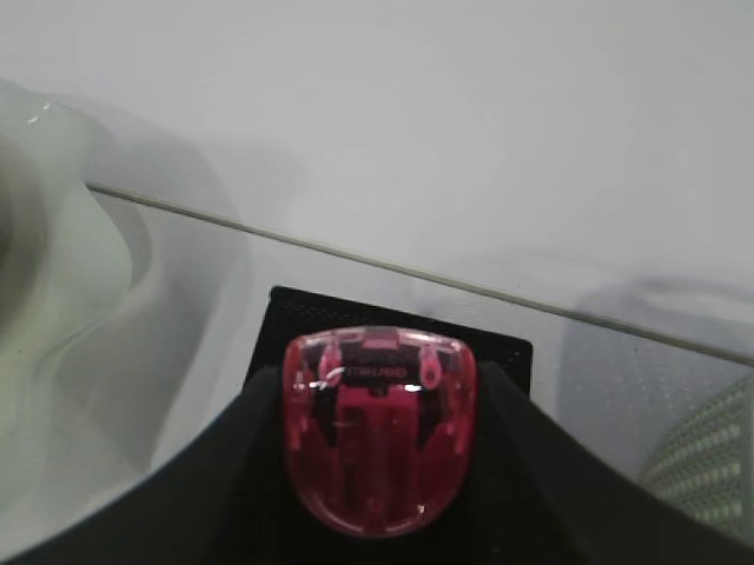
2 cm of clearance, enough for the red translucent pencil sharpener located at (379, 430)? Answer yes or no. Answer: No
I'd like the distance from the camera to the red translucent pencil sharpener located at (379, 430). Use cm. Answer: Approx. 10.3 cm
